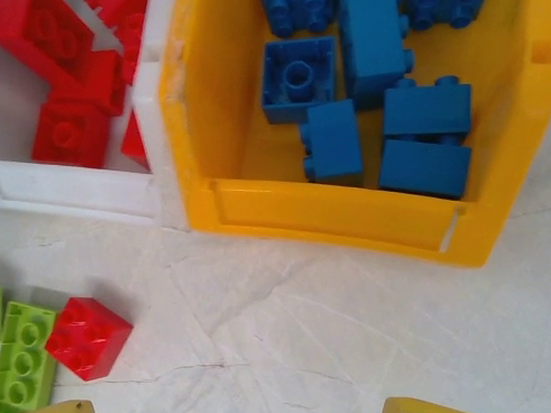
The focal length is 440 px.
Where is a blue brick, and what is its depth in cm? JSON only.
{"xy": [329, 134], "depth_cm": 17.9}
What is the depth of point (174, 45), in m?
0.15
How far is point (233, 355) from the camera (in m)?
0.22
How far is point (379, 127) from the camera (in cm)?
20.4
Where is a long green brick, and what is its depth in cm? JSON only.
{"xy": [25, 373], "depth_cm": 23.8}
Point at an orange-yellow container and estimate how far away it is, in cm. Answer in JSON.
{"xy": [239, 164], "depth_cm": 21.8}
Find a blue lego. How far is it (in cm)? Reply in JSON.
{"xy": [294, 8], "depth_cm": 20.3}
